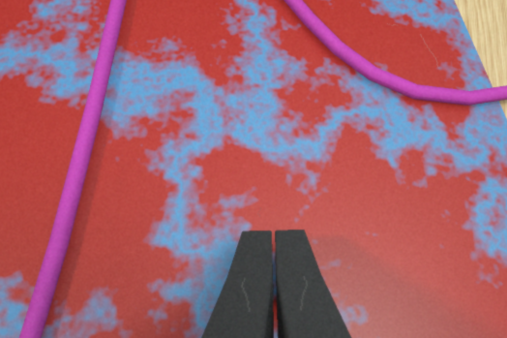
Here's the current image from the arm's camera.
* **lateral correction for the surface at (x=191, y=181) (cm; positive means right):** -2.5
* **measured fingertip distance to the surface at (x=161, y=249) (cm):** 3.4
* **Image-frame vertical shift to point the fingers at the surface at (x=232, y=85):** up
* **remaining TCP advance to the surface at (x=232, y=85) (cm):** 4.7
